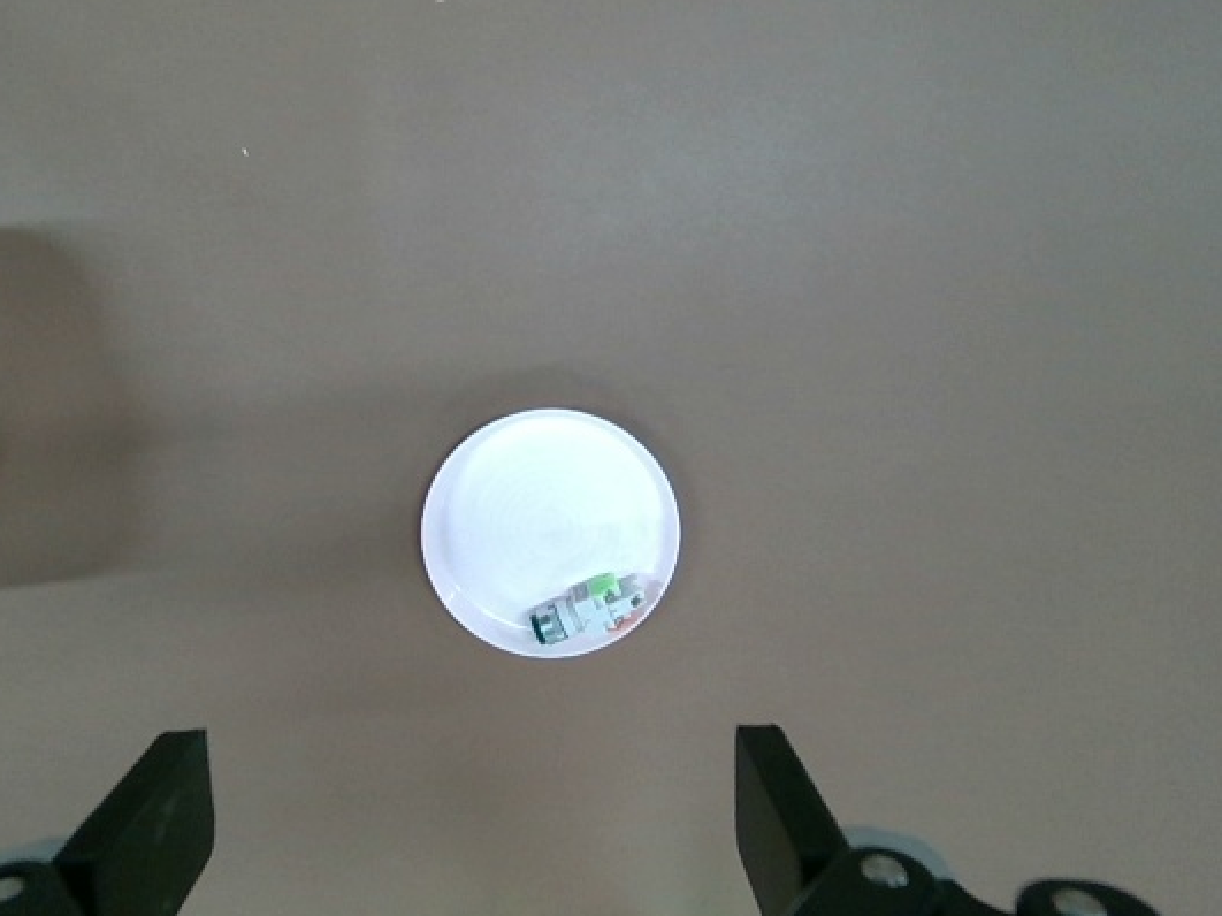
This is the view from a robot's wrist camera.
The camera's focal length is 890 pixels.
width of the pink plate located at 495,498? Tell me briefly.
About 18.5 centimetres, judging by the image.
